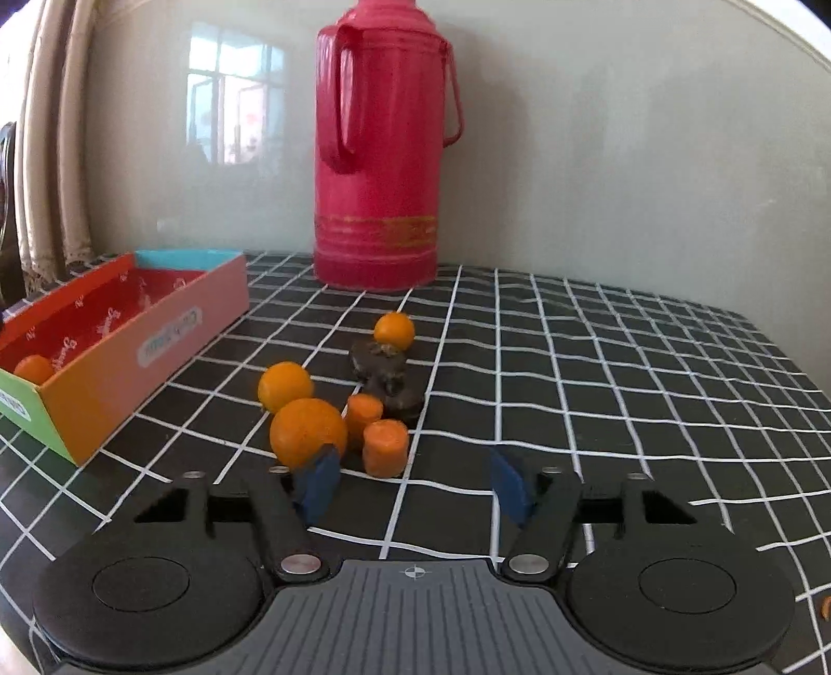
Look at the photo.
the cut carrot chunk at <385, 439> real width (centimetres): 2.2
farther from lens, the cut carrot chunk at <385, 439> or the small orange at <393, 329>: small orange
